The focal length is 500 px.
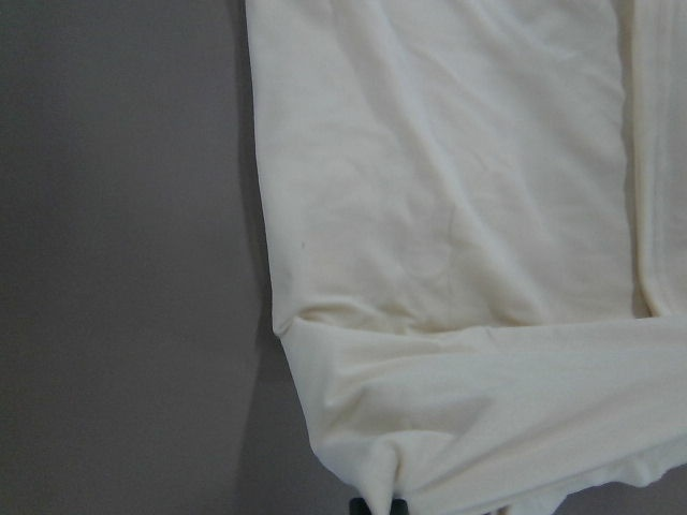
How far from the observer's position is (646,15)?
29.5 centimetres

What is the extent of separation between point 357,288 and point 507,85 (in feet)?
0.472

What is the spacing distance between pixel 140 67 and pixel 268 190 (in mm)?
89

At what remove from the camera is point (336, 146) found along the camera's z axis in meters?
0.263

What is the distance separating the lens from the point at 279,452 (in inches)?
10.21

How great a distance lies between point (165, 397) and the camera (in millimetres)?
250

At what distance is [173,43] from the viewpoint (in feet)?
0.830

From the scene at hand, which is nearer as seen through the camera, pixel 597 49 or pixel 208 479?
pixel 208 479

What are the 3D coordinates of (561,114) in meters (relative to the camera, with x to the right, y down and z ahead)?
(0.125, -0.084, 0.287)

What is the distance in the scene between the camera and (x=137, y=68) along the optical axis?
0.250 metres

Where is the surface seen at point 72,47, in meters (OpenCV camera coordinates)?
(-0.134, -0.105, 0.245)

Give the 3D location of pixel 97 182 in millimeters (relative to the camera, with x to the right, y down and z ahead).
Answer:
(-122, -38, 246)

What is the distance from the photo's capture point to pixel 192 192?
0.254 metres

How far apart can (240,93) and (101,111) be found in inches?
2.72

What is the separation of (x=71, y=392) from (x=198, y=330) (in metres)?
0.066

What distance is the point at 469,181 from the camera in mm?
275

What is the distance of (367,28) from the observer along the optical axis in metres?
0.264

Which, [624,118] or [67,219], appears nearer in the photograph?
[67,219]

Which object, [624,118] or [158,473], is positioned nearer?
[158,473]

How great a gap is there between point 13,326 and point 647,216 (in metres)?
0.346

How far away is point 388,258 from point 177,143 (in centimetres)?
12.3
